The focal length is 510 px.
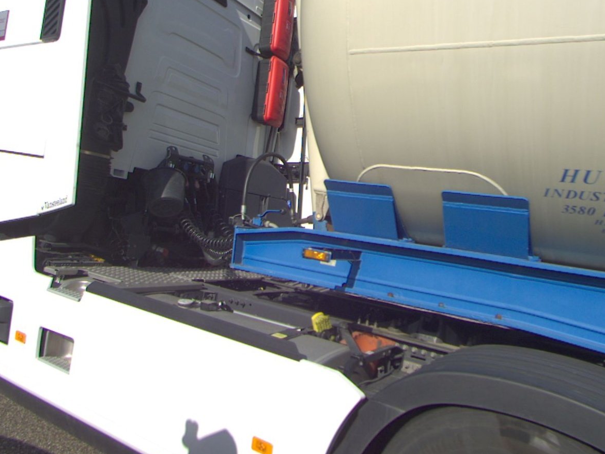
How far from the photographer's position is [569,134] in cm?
171

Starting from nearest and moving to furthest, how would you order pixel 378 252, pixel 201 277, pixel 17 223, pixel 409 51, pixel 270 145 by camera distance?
pixel 409 51 → pixel 378 252 → pixel 17 223 → pixel 201 277 → pixel 270 145

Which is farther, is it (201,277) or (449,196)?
(201,277)

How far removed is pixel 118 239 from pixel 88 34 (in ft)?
4.90

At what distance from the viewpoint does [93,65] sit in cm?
285

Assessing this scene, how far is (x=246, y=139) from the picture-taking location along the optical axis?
15.4 ft

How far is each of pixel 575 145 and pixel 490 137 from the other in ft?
0.95

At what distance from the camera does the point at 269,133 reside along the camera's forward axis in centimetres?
497

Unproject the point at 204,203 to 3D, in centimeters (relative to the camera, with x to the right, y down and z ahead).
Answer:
(-92, -21, 484)

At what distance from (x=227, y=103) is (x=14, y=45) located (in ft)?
5.26

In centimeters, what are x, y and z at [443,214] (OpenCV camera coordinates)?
(62, -5, 222)

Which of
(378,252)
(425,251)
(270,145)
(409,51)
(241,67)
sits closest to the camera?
(409,51)

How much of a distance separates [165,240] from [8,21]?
1.94 metres

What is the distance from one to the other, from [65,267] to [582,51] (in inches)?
113

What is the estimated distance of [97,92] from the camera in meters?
3.11

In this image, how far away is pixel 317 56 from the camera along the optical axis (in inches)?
85.5

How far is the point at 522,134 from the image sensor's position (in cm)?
178

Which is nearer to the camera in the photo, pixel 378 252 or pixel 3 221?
pixel 378 252

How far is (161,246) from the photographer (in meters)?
4.00

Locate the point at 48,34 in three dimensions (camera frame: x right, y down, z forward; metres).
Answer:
(-1.54, -1.13, 3.16)

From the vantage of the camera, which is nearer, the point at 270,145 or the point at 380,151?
the point at 380,151

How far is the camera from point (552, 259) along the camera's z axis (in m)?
2.09

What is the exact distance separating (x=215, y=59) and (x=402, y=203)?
267 cm
